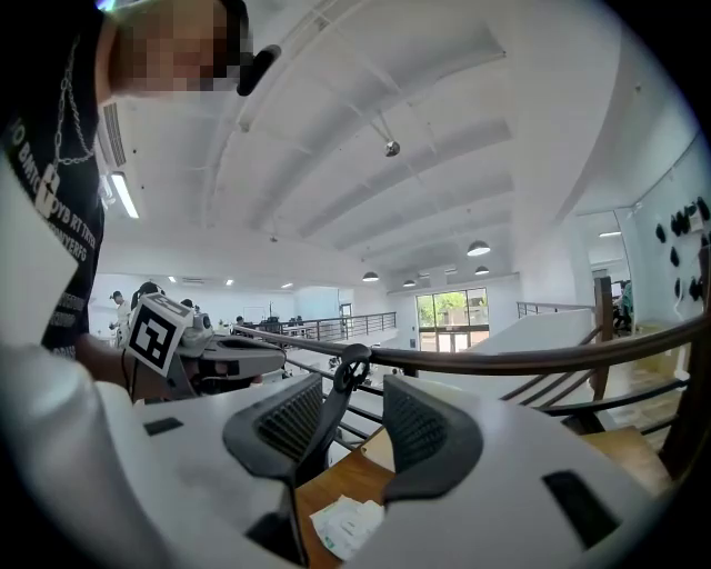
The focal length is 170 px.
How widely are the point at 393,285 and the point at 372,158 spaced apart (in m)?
4.546

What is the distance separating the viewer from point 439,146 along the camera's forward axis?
2086 millimetres

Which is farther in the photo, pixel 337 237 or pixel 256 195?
pixel 337 237

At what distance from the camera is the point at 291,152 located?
6.723 feet

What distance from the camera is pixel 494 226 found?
12.211ft

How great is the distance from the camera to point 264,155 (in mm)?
1952

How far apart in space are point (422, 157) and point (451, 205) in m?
1.584

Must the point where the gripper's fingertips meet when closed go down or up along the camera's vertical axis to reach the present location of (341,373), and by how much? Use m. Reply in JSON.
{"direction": "down", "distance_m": 0.251}

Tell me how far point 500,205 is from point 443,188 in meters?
1.730

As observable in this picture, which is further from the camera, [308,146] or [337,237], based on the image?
[337,237]

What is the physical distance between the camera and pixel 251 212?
3273 mm

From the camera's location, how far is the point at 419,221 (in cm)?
405.6

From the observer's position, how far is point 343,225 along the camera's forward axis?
14.360 feet

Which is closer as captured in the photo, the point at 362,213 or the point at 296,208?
the point at 296,208

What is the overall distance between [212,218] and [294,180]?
2101 millimetres

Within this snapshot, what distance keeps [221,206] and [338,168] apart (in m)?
2.479

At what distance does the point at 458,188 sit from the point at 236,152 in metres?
4.107

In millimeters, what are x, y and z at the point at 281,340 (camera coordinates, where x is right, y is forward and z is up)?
(-702, 1499, -475)

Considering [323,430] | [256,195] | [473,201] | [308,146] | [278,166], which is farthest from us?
[473,201]

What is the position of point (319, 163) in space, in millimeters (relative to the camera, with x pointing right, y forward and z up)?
(-543, 2171, 1921)

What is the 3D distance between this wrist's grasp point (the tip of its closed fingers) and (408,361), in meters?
0.670

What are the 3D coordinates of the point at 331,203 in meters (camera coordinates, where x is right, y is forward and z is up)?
(-0.539, 3.564, 1.977)

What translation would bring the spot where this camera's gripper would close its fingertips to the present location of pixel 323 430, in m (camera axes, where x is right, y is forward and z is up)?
(-0.104, 0.385, -0.443)

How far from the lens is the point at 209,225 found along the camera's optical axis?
3.008m

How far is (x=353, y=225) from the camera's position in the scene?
441.4 cm

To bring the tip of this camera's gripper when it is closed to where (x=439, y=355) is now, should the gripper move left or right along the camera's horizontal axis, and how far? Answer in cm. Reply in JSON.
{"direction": "right", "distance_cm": 34.2}

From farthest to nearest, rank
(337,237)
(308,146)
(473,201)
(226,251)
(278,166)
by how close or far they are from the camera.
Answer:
(337,237) → (226,251) → (473,201) → (278,166) → (308,146)
